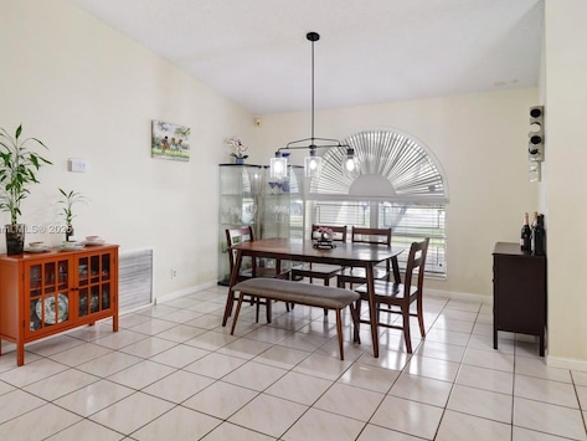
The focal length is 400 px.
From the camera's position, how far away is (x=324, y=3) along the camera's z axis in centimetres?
333

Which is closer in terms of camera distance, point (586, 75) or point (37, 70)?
point (586, 75)

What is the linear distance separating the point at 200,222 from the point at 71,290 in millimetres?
2095

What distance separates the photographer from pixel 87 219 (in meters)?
3.90

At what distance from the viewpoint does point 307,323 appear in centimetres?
399

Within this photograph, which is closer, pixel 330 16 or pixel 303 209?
pixel 330 16

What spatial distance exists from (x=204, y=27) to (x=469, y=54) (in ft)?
8.60

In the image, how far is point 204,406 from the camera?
238 centimetres

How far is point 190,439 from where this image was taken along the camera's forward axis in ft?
6.74

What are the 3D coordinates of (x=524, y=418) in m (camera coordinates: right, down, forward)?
(1.33, 1.13, 2.19)

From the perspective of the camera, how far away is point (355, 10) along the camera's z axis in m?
3.36

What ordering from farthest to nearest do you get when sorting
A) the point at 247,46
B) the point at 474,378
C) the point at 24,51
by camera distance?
the point at 247,46, the point at 24,51, the point at 474,378

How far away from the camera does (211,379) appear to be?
2.74 metres

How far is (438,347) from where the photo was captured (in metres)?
3.31

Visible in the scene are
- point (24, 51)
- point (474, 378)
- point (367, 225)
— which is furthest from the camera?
point (367, 225)

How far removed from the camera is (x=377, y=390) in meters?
2.55

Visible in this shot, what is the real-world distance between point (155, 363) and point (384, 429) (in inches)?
70.4

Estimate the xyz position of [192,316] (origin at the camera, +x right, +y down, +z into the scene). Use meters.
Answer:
(-1.06, 1.02, 4.23)

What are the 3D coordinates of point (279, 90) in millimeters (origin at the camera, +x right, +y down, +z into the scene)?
(-173, -1712, 5266)

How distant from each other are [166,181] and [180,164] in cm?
32

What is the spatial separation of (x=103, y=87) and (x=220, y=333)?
2.65 meters

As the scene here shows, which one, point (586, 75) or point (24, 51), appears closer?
point (586, 75)

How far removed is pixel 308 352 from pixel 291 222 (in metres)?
2.93
